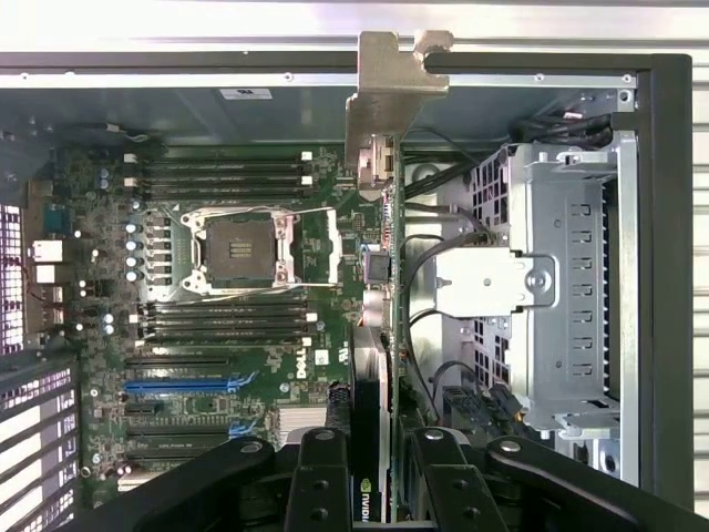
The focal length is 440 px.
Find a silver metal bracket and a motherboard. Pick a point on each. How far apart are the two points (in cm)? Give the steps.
Silver metal bracket: pixel (481, 282), depth ≈ 30.7 cm
Motherboard: pixel (205, 293), depth ≈ 37.7 cm
Difference in the image plane ≈ 21.8 cm
Depth difference = 37.7 - 30.7 = 7.0 cm
Distance = √(difference in the image plane² + depth difference²) = √(21.8² + 7.0²) = 22.9 cm
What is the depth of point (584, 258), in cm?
31.0
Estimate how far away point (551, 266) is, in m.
0.31
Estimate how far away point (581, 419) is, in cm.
27.4
